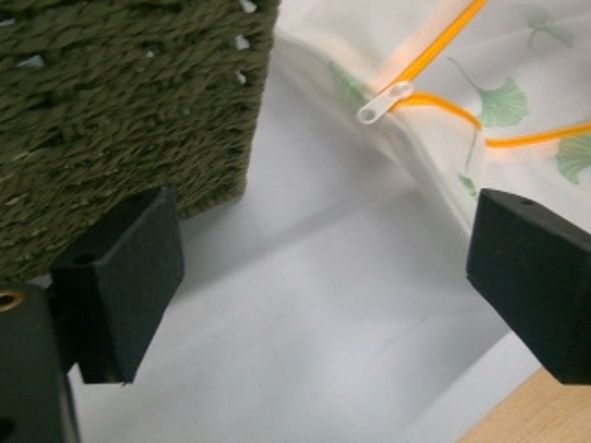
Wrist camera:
(1) Give the depth of the point at (495, 96) relative to the camera. (Unit: inches)
Solution: 10.1 inches.
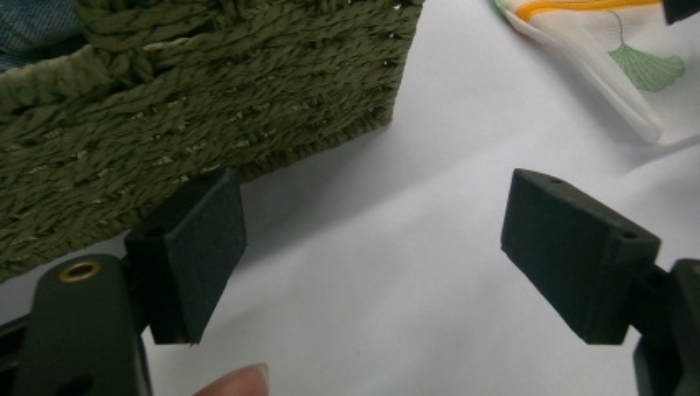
(2) Give the depth of the basket at (205, 108) relative to the camera. (Unit: inches)
Solution: 4.0 inches.
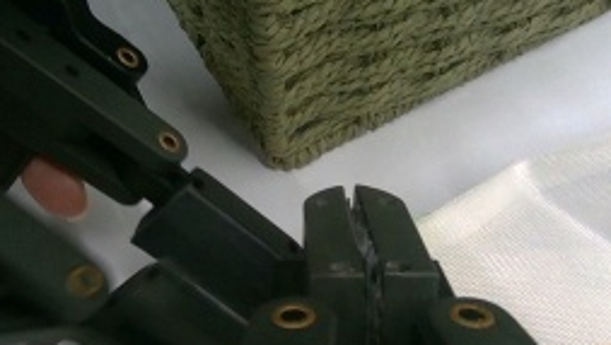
(3) Give the depth of the point at (281, 27) relative to the camera. (Unit: inches)
Solution: 4.9 inches.
